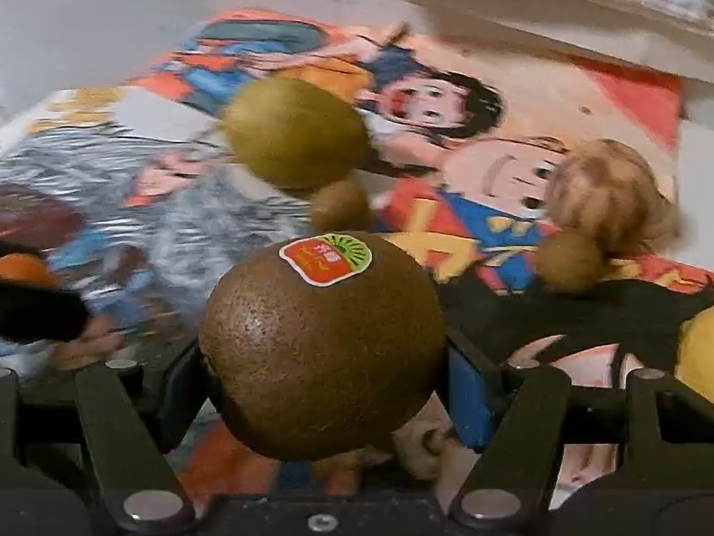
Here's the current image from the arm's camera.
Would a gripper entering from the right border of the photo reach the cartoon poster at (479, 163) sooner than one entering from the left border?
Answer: Yes
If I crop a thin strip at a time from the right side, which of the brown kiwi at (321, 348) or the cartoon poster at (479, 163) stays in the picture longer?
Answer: The brown kiwi
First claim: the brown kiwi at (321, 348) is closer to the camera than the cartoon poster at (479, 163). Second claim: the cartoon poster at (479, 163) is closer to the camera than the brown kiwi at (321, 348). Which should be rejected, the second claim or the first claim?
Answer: The second claim
